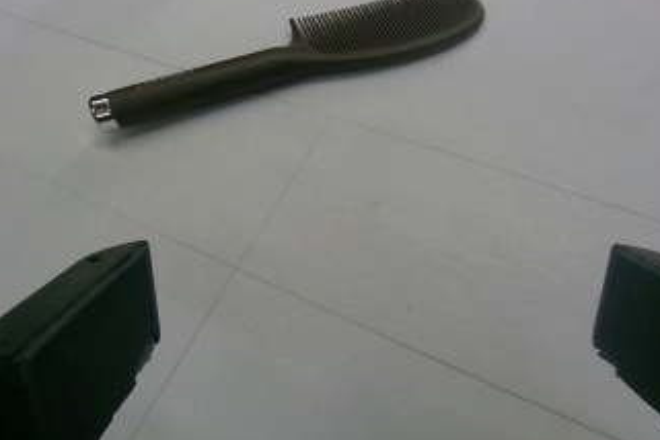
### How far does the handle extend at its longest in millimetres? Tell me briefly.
I'd put the handle at 111 millimeters.

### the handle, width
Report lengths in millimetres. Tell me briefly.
Best guess: 19 millimeters.

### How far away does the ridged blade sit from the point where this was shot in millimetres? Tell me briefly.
Maybe 247 millimeters.

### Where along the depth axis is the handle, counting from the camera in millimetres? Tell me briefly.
It's roughly 224 millimeters from the lens.

